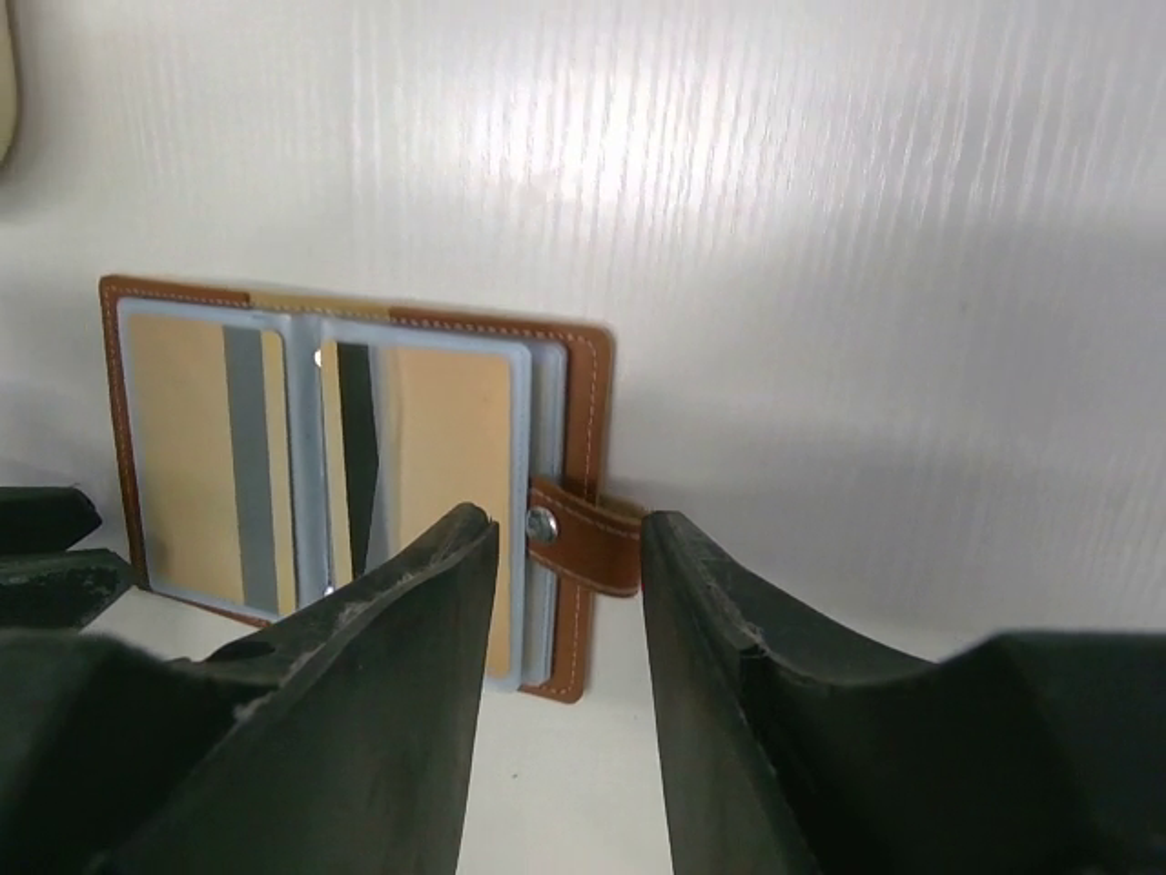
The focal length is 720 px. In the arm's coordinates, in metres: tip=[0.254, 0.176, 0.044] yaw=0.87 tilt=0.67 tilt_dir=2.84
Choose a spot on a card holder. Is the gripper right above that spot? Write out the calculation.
Card holder: pixel (297, 432)
Where the gripper would land: (613, 472)
Gap right in the image ≈ -0.092 m
Gap up in the image ≈ 0.004 m
Image right, in the arm's axes = (cos(yaw), sin(yaw)) = (cos(0.87), sin(0.87)) = (0.645, 0.764)
Image up, in the arm's axes = (-sin(yaw), cos(yaw)) = (-0.764, 0.645)
Move = gap right × image right + gap up × image up = -0.092 × (0.645, 0.764) + 0.004 × (-0.764, 0.645) = (-0.062, -0.068) m
Target = tip + move = (0.254, 0.176) + (-0.062, -0.068) = (0.192, 0.108) m
Length of the move = √((-0.062)² + (-0.068)²) = 0.092 m
Lined up (within 0.02 m)? 0.092 ≥ 0.02, so no
